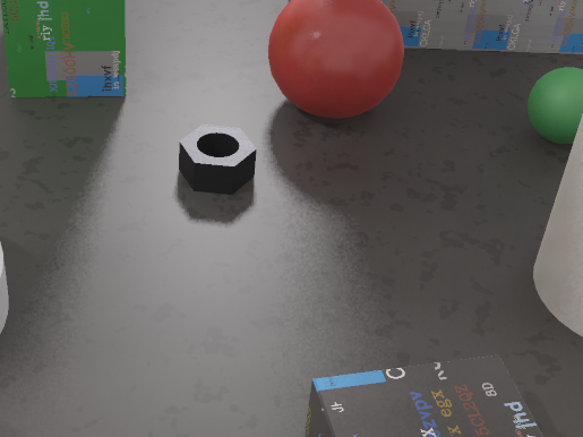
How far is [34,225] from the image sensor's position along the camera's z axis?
1.494 ft

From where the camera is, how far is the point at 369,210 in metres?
0.486

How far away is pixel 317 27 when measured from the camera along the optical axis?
50.1 cm

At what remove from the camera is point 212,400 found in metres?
0.387
